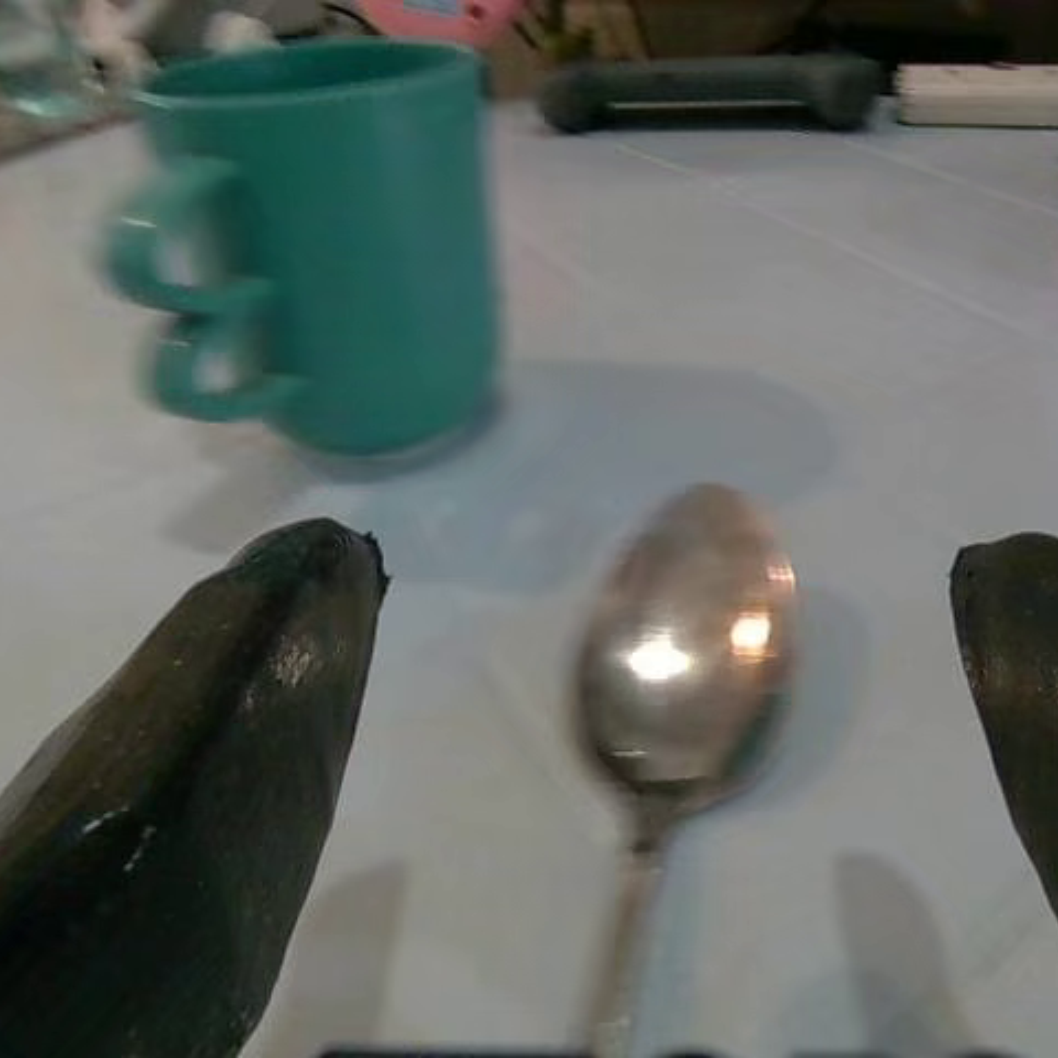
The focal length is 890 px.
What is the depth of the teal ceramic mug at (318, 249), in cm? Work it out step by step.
True size ≈ 8.8 cm
Endpoints: (102, 264), (489, 238)
Size in the image = √((489 − 102)² + (264 − 238)²) = 388 px
Distance from the camera = focal length × true size / size in the image = 890 × 8.8 / 388 = 20.2 cm
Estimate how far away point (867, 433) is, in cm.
24.8
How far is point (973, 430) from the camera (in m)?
0.248
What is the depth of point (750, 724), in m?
0.153
